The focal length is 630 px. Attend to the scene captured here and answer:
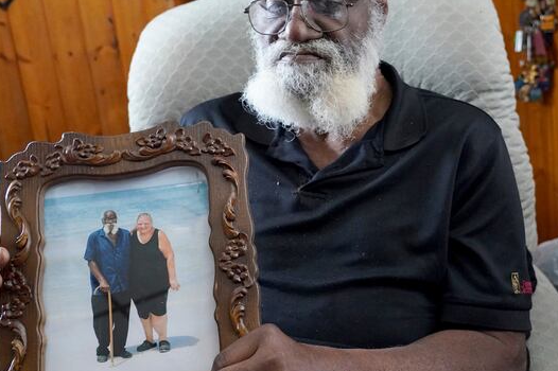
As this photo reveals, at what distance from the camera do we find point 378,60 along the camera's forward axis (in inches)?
46.0

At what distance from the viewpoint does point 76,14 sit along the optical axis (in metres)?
2.16

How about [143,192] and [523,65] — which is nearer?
[143,192]

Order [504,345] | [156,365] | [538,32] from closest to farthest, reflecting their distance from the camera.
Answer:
[156,365] → [504,345] → [538,32]

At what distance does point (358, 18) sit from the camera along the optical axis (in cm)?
112

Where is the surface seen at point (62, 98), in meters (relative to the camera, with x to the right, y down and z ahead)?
(-0.74, -0.30, 2.18)

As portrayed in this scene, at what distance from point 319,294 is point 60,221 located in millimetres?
405

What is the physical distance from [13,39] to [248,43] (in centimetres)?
112

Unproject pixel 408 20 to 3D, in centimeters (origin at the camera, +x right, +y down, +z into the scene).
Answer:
(27, -35, 131)

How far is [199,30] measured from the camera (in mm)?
1371

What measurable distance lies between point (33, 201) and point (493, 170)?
0.68 m

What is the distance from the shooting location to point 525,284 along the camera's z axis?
947 mm

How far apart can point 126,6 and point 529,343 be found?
1769 mm

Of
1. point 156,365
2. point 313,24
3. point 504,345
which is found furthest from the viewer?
point 313,24

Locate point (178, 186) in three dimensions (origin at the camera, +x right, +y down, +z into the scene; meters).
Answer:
(-0.13, 0.00, 0.79)

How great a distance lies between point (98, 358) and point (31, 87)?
165 cm

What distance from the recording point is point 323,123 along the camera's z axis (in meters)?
1.11

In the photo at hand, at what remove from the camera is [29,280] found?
74 centimetres

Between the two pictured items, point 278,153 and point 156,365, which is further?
point 278,153

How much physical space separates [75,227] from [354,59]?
58cm

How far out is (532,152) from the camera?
2.32 meters

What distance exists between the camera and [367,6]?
1.15 m

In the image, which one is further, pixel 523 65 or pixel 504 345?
pixel 523 65
